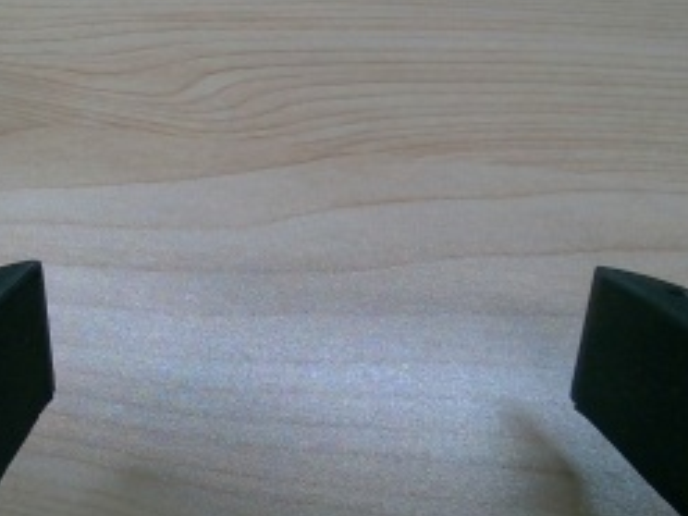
**Say the depth of pixel (217, 495). (Unit: centimeters)**
Roughly 7.3 cm.

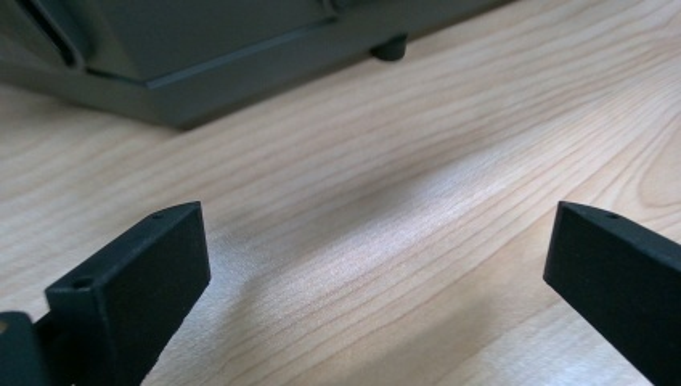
**Say the depth of pixel (575, 322). (Unit: centimeters)**
Roughly 12.7 cm.

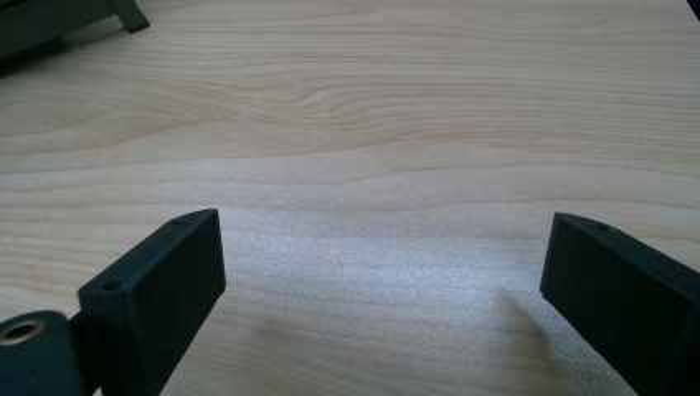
**Say the depth of pixel (231, 212). (Unit: centimeters)**
Roughly 9.3 cm.

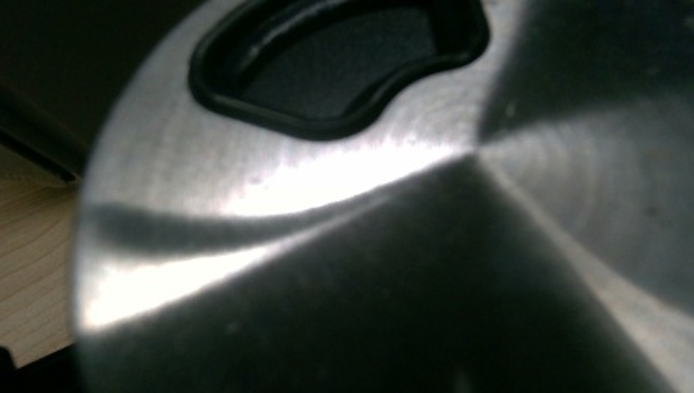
**Say the depth of pixel (66, 192). (Unit: centimeters)**
Roughly 20.1 cm.

